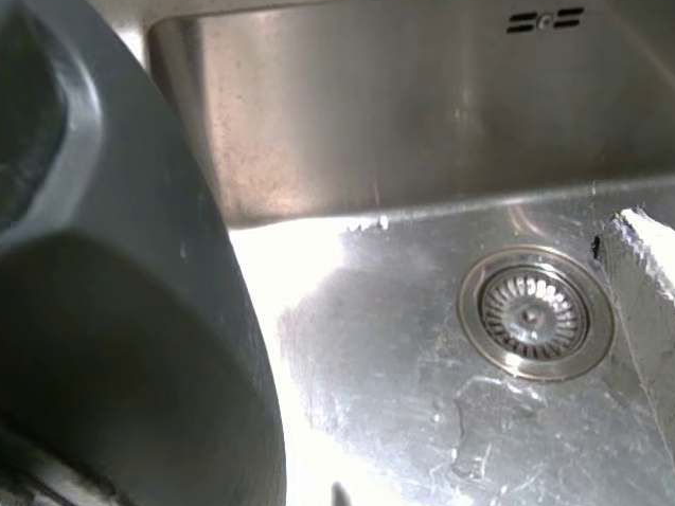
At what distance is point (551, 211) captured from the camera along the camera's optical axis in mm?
572

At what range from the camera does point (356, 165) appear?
1.656 ft

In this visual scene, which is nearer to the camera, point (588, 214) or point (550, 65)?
point (550, 65)

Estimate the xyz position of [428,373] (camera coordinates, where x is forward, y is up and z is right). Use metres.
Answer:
(0.494, -0.086, 0.064)

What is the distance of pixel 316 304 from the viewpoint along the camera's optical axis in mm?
517

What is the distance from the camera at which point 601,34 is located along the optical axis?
44.9 cm

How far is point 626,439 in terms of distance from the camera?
0.478 meters

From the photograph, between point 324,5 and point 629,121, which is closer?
point 324,5

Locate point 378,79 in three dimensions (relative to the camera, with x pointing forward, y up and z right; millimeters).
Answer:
(443, 109, 26)

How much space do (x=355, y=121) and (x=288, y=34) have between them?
0.086m

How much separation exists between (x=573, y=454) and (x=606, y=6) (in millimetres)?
287

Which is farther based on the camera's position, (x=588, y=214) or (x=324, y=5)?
(x=588, y=214)

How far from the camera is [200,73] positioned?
0.411 metres

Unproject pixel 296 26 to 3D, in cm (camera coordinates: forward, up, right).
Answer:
(39.8, 12.9, -2.4)

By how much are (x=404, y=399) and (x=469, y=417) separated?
46mm

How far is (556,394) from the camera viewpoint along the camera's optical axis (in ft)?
1.615

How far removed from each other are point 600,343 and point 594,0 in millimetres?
237

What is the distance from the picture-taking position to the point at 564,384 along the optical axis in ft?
1.629

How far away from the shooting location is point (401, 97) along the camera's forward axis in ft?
1.511

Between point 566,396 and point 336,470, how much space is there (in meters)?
0.171

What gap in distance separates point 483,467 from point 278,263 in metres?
0.209
